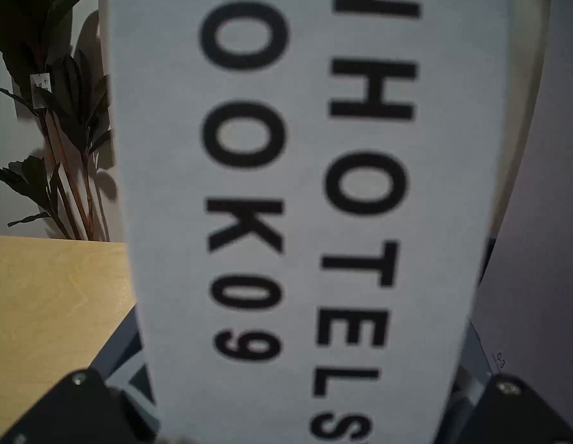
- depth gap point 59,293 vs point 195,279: 0.31 metres
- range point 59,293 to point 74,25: 1.23 metres
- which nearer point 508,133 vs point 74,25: Point 74,25
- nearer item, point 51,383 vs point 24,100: Point 51,383
